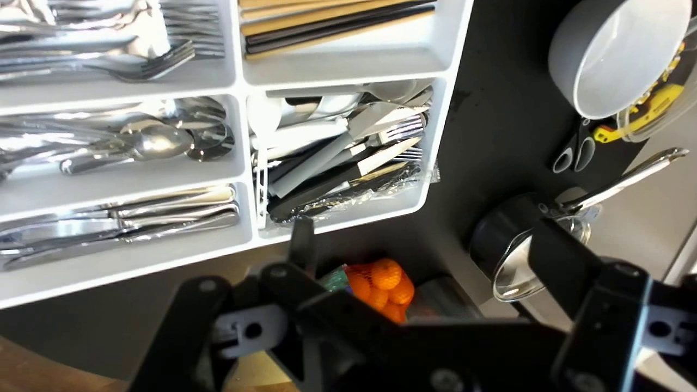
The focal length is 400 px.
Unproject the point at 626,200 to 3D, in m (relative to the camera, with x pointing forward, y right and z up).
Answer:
(0.843, 0.581, -0.006)

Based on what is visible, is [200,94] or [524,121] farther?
[524,121]

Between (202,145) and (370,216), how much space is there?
218mm

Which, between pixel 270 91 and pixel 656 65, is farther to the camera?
pixel 656 65

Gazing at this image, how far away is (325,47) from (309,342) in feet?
1.130

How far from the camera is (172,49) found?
332mm

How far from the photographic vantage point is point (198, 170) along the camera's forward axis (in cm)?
39.2

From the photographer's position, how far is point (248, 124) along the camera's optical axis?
0.397 meters

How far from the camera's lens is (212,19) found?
326 mm

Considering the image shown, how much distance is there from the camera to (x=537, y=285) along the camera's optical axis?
710 mm

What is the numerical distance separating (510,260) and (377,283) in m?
0.237

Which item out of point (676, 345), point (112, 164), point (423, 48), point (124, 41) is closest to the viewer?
point (676, 345)

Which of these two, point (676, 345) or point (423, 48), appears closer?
point (676, 345)

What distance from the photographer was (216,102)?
35.8 centimetres

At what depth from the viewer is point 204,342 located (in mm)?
87

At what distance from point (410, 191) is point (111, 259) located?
349 millimetres

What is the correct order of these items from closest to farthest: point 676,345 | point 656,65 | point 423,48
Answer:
point 676,345 < point 423,48 < point 656,65

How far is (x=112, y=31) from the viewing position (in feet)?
1.024

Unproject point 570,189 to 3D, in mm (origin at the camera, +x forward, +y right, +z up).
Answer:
(741, 407, 15)

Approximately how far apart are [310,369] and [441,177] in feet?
1.665

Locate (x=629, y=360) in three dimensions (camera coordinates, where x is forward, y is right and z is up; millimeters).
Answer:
(73, 51, -30)

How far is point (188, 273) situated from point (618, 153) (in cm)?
75.5

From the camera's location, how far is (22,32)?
0.291 metres
